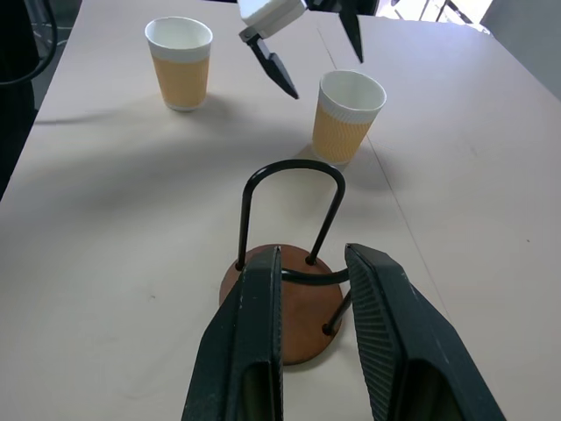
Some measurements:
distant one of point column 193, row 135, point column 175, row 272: point column 193, row 135
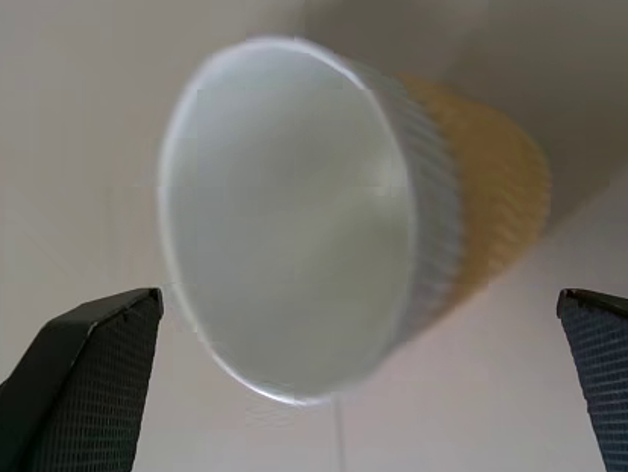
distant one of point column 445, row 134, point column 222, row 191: point column 222, row 191
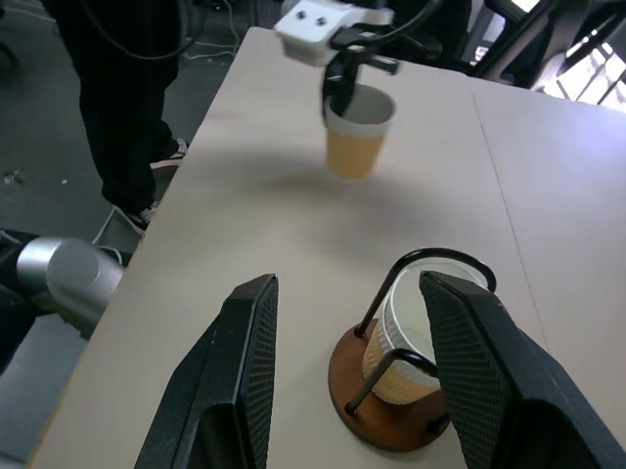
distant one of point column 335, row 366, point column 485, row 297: point column 335, row 366
